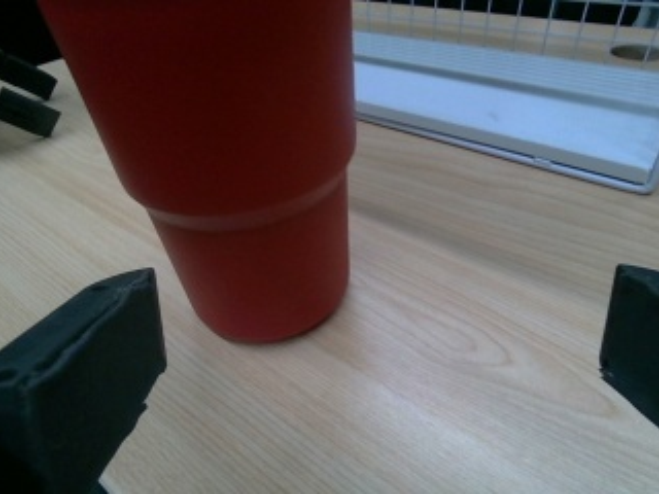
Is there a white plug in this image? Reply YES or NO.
NO
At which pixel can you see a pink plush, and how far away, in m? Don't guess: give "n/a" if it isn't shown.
n/a
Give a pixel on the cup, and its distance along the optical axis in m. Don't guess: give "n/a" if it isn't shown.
225,163, 0.123 meters
